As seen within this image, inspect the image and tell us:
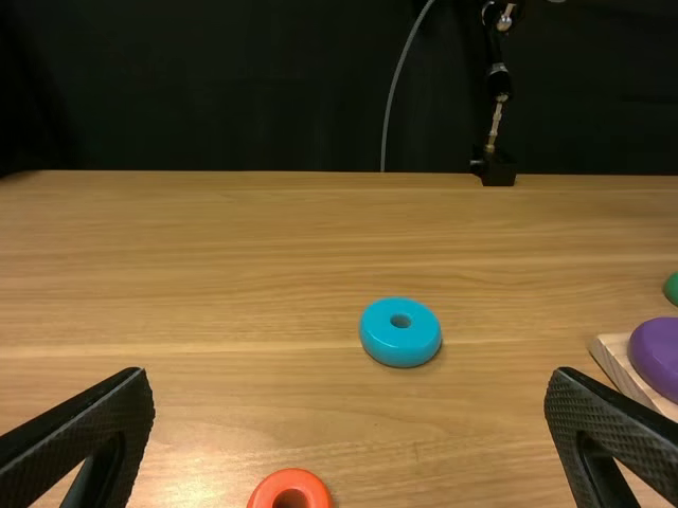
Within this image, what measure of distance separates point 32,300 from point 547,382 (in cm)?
41.2

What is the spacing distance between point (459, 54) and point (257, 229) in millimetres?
401

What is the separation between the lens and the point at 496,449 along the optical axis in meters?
0.246

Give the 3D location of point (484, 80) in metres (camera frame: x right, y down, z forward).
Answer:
(0.215, -0.259, 0.623)

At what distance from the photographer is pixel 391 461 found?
0.777 ft

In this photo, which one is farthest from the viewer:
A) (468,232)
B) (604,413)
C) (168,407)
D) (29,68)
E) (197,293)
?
(29,68)

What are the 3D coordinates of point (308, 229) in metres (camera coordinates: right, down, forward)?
(-0.038, -0.026, 0.466)

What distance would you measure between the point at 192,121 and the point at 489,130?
0.448 meters

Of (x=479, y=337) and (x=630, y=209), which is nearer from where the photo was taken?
(x=479, y=337)

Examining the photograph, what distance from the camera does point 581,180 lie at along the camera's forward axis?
0.624 m

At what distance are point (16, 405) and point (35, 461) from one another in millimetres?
268

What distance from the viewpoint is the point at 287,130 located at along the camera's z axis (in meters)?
0.641

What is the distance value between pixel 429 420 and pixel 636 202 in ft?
1.612

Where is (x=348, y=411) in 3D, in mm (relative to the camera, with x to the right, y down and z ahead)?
(4, 102, 265)

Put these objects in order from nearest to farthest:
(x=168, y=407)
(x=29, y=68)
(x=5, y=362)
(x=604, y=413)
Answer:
(x=604, y=413)
(x=168, y=407)
(x=5, y=362)
(x=29, y=68)

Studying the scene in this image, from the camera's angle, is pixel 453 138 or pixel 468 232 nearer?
pixel 468 232

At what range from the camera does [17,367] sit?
0.930 feet

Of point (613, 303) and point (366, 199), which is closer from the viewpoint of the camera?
point (613, 303)

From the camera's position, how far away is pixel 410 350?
0.950ft

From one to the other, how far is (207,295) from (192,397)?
0.108 metres

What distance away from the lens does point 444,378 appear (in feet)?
0.956

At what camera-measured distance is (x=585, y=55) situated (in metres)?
0.645

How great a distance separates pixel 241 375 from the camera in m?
0.287
